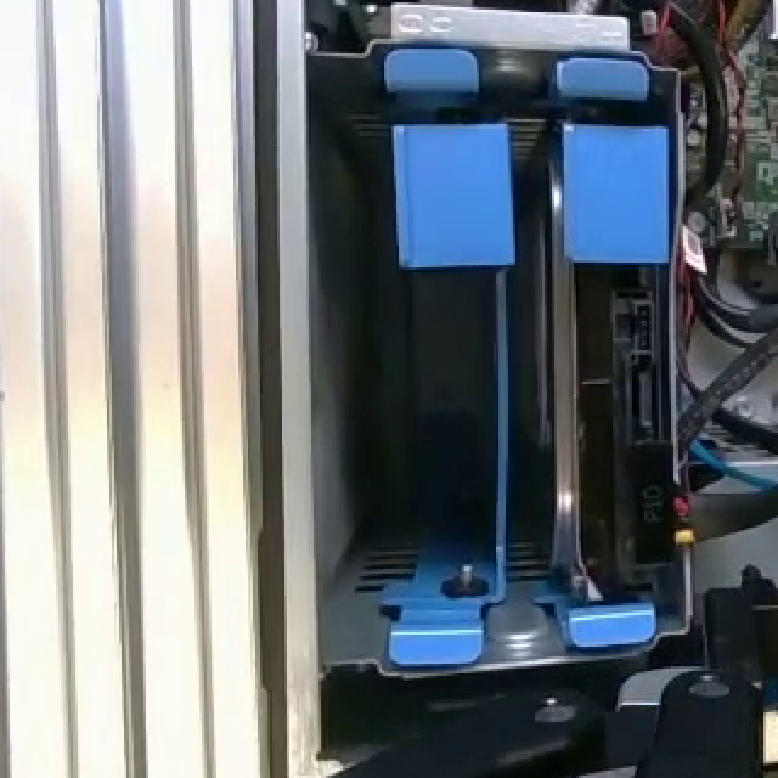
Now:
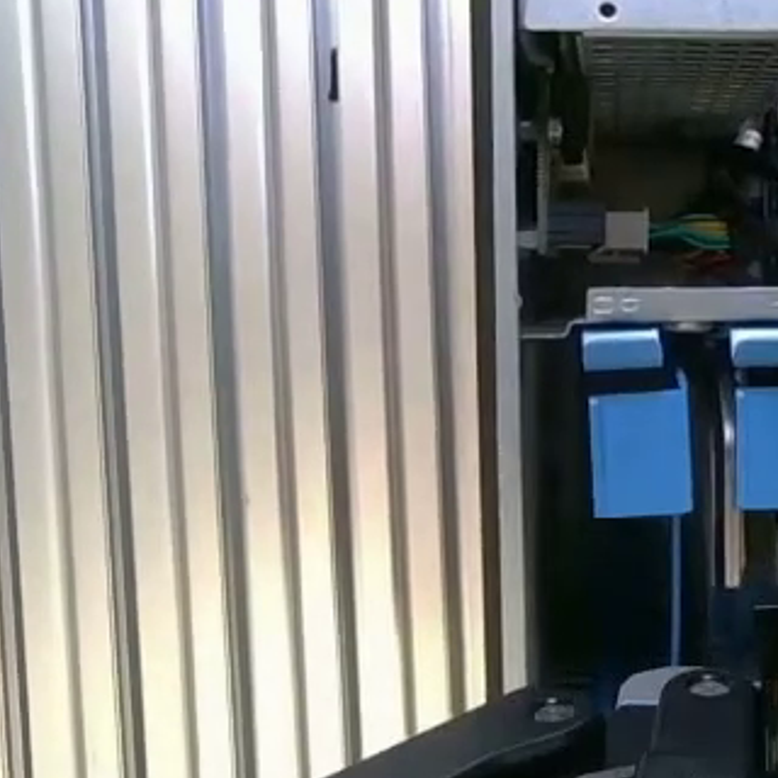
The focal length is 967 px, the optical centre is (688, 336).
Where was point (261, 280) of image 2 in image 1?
[30, 137]
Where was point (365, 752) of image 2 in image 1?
[152, 686]
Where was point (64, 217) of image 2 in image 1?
out of view
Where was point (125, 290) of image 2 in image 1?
out of view
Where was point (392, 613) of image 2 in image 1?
[186, 522]
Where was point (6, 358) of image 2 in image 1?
out of view
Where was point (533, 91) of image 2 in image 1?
out of view
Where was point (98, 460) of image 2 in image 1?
out of view
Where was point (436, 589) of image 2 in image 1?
[239, 493]
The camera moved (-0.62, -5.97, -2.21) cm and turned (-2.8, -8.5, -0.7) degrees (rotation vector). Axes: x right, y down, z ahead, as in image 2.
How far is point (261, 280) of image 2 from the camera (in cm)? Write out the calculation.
In image 1: (30, 137)
Lens distortion: too large to triangulate
Estimated depth ≈ 34.4 cm
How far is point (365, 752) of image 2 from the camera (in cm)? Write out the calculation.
In image 1: (152, 686)
Lens distortion: too large to triangulate
Estimated depth ≈ 35.5 cm
